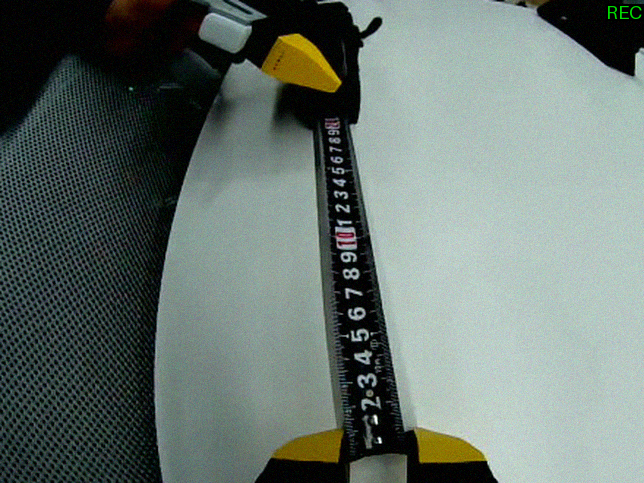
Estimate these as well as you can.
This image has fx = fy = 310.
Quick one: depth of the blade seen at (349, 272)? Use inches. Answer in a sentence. The depth of the blade seen at (349, 272) is 5.5 inches.
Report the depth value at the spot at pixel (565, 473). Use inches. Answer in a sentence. The z-distance from the camera to the spot at pixel (565, 473) is 3.2 inches.
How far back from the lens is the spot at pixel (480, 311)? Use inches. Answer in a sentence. From the lens, the spot at pixel (480, 311) is about 5.3 inches away.
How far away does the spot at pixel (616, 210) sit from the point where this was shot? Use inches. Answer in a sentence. The spot at pixel (616, 210) is at a depth of 5.7 inches.
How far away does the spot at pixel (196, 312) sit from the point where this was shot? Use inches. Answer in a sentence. The spot at pixel (196, 312) appears at a camera distance of 6.5 inches.
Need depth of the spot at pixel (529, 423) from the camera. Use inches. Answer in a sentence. The distance from the camera to the spot at pixel (529, 423) is 4.0 inches.
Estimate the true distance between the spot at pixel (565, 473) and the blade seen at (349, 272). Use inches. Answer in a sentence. Taking depth into account, the spot at pixel (565, 473) and the blade seen at (349, 272) are 6.0 inches apart.
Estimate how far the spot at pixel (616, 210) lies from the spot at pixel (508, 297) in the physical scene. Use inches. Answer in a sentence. Between the spot at pixel (508, 297) and the spot at pixel (616, 210), the distance is 4.9 inches.
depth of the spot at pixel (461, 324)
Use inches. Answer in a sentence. The spot at pixel (461, 324) appears at a camera distance of 5.3 inches.
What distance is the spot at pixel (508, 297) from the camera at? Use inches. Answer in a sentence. The spot at pixel (508, 297) sits 5.3 inches from the camera.
